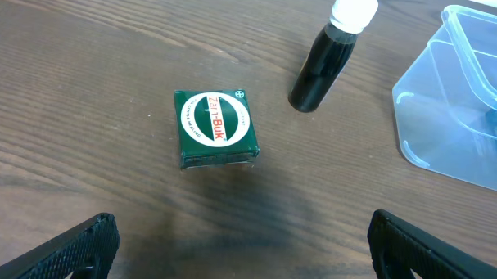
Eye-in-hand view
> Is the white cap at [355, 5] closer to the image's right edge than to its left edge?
yes
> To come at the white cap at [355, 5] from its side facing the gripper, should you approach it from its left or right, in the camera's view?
left
